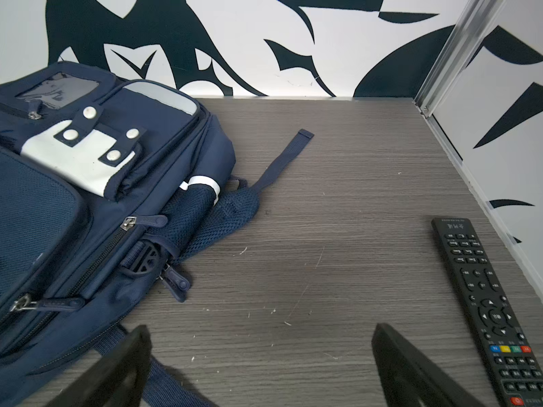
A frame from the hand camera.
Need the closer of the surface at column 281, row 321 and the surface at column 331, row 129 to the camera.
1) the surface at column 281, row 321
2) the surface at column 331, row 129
1
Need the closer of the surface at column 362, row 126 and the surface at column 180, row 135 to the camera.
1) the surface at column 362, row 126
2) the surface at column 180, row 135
2
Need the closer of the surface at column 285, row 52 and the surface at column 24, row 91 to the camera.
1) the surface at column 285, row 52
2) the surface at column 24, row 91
2
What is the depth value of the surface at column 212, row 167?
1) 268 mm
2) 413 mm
1
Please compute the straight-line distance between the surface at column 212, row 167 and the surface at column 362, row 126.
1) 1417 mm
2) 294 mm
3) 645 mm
2
